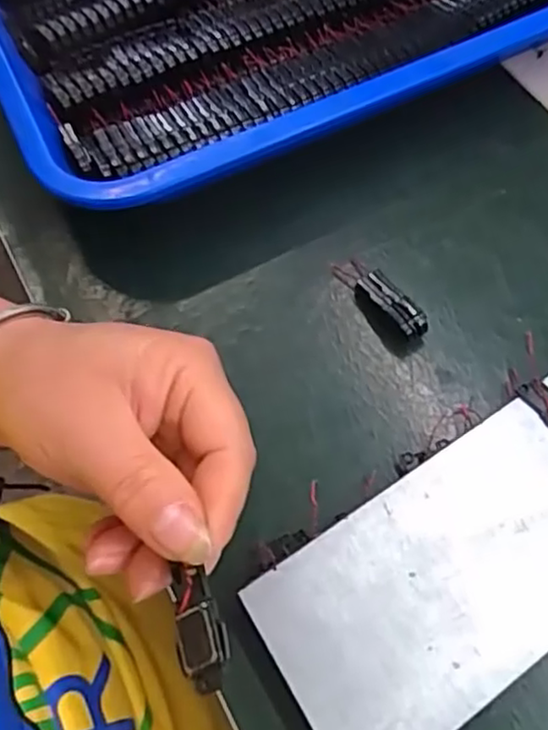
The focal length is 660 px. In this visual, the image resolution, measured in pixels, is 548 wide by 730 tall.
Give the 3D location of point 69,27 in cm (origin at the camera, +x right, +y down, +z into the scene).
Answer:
(-11.2, -18.6, 36.1)

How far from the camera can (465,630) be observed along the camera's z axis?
0.245 meters

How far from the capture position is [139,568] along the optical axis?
0.717 ft

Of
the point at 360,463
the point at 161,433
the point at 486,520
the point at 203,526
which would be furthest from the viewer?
the point at 360,463

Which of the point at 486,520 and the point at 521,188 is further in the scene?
the point at 521,188

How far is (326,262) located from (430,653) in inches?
6.96

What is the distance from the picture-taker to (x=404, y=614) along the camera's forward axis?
250 millimetres

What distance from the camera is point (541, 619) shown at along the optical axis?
0.802 ft

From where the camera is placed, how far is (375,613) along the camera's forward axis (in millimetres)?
251

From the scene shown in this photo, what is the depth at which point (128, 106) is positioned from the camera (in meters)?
0.350

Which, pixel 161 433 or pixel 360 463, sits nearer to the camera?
pixel 161 433

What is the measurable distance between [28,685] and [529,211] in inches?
11.99

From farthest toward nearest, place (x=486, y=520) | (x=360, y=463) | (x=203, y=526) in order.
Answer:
1. (x=360, y=463)
2. (x=486, y=520)
3. (x=203, y=526)

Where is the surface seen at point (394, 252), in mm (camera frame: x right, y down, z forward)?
(61, -57, 327)

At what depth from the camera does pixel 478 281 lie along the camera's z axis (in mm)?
318

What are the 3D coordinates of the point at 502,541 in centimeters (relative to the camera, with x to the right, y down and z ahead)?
(8.9, 6.8, 25.6)

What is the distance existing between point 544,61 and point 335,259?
18.9 centimetres

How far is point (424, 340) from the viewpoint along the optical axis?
0.307 metres

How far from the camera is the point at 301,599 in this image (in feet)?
0.835

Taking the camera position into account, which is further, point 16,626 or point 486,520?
point 16,626

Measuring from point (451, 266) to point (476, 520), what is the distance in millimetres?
127

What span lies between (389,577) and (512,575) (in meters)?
0.046
